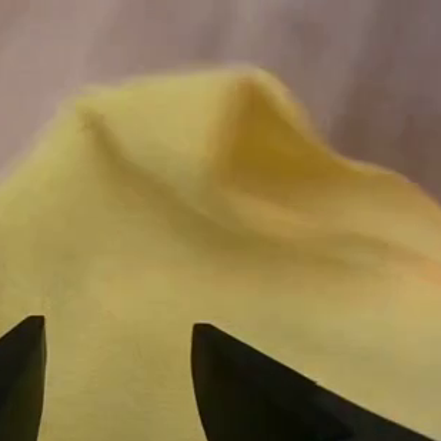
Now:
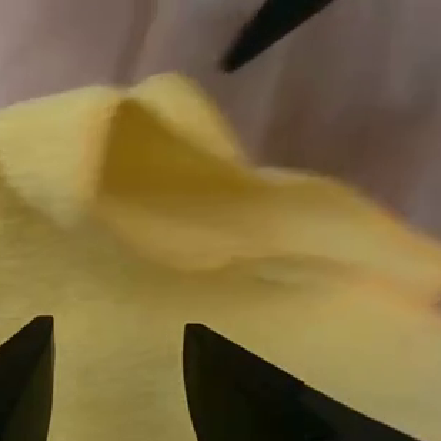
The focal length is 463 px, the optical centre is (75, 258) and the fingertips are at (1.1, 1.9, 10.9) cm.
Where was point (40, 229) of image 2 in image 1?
[145, 196]
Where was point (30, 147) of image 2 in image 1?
[147, 122]
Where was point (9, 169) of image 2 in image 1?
[123, 140]
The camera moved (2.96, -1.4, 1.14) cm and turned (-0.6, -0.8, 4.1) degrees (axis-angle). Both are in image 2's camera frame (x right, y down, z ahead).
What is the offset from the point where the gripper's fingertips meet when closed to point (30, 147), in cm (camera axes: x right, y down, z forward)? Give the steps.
Same point in image 1: (147, 122)
Lens distortion: small
Without the rotation = (147, 122) rotated by (0.6, 0.8, -4.1) degrees = (144, 111)
Shift in x = 144 - 30 = 114 px
Pixels from centre = 144 - 75 = 69 px
Depth = (focal length * move right - pixels from centre * move ahead) / shift = (463 * 2.96 - 69 * 1.14) / 114 = (1370.48 - 78.66) / 114 = 1291.82 / 114 = 11.3 cm
Right of the camera = (x - centre x) * depth / focal length = (30 - 75) * 11.3 / 463 = -1.1 cm
Down from the camera = (y - centre y) * depth / focal length = (147 - 258) * 11.3 / 463 = -2.7 cm
Offset = (right, down, depth) - fingertips = (-1.1, -2.7, 11.3) - (1.1, 1.9, 10.9) = (-2.2, -4.6, 0.4) cm
Between the fingers? no
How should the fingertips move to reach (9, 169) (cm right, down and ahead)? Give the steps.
Same point in image 1: (123, 140)
Lens distortion: small
Without the rotation = (123, 140) rotated by (0.6, 0.8, -4.1) degrees = (121, 131)
Shift in x = 121 - 9 = 112 px
Pixels from centre = 121 - 75 = 46 px
Depth = (focal length * move right - pixels from centre * move ahead) / shift = (463 * 2.96 - 46 * 1.14) / 112 = (1370.48 - 52.44) / 112 = 1318.04 / 112 = 11.8 cm
Right of the camera = (x - centre x) * depth / focal length = (9 - 75) * 11.8 / 463 = -1.7 cm
Down from the camera = (y - centre y) * depth / focal length = (169 - 258) * 11.8 / 463 = -2.3 cm
Offset = (right, down, depth) - fingertips = (-1.7, -2.3, 11.8) - (1.1, 1.9, 10.9) = (-2.8, -4.2, 0.9) cm
Between the fingers? no
